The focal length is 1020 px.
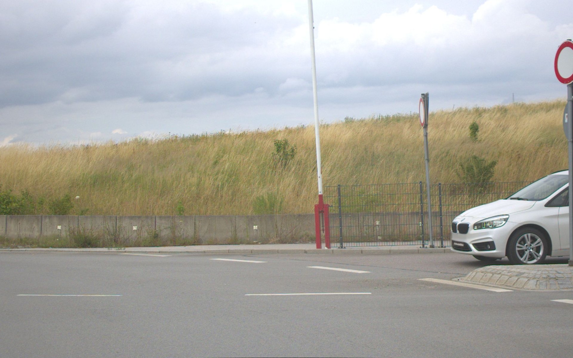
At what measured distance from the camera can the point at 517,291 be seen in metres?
13.2

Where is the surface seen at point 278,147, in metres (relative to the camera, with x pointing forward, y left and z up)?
(36.89, 0.21, 0.99)

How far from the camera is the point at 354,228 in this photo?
82.4 feet

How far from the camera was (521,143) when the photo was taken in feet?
116

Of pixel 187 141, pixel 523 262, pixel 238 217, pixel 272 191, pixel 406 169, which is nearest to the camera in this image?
pixel 523 262

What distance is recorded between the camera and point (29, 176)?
1302 inches

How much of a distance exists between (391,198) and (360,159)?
2254 millimetres

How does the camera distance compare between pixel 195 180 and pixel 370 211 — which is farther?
pixel 195 180

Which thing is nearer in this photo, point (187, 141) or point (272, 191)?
point (272, 191)

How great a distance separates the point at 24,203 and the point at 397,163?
12.1 m

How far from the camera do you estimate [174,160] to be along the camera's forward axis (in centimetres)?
3442

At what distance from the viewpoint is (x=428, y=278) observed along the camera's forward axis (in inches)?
602

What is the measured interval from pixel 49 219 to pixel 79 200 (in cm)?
169

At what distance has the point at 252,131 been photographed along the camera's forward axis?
1581 inches

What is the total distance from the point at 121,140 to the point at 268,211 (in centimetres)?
997

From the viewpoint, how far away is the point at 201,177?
31.3 m

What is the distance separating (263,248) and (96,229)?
4.78 metres

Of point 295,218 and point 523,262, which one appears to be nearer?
point 523,262

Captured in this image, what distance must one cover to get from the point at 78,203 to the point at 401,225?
8.86 meters

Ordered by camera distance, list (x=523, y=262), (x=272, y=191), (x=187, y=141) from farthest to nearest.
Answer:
(x=187, y=141), (x=272, y=191), (x=523, y=262)

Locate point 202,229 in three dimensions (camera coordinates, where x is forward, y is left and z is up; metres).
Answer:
(25.34, 2.03, -1.33)

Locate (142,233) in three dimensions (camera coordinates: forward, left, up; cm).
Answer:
(2559, 355, -144)

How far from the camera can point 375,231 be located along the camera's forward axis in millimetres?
24880
